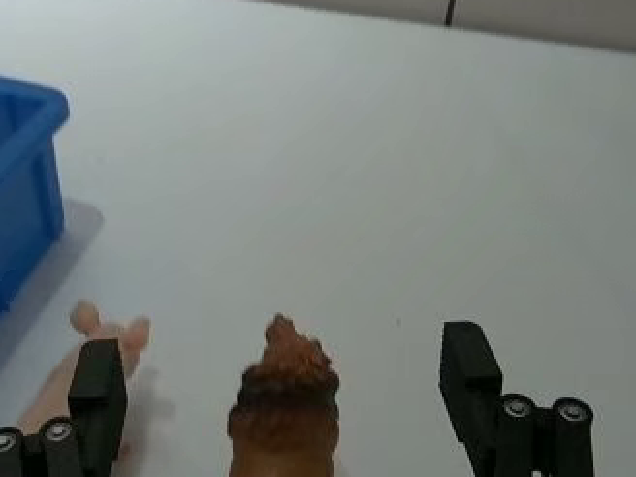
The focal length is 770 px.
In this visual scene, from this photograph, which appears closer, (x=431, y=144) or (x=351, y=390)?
(x=351, y=390)

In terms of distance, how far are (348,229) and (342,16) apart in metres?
0.234

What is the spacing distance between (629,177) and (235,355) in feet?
0.804

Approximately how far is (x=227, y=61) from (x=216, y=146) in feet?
0.319

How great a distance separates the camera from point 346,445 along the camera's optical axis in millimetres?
295

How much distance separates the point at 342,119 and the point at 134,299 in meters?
0.180

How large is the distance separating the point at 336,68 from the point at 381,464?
0.284m

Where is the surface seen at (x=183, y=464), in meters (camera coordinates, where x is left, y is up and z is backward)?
(0.049, -0.082, -0.284)

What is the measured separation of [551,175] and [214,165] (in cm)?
18.5

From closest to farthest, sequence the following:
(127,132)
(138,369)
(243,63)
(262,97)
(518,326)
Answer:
1. (138,369)
2. (518,326)
3. (127,132)
4. (262,97)
5. (243,63)

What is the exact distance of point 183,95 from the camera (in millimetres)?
463

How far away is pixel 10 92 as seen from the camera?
32.6 cm

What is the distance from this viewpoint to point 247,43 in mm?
516

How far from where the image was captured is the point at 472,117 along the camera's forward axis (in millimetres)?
466

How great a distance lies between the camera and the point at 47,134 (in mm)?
310

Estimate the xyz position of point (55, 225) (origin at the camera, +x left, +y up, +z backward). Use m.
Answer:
(0.124, 0.006, -0.352)

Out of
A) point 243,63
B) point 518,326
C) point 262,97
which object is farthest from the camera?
point 243,63

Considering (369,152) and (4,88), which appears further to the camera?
(369,152)

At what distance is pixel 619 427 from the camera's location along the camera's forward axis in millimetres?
311

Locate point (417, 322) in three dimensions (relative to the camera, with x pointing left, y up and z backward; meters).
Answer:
(-0.043, -0.036, -0.342)

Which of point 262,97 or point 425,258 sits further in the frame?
point 262,97

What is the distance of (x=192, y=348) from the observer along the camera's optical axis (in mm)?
323

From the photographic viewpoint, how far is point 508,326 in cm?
34.4
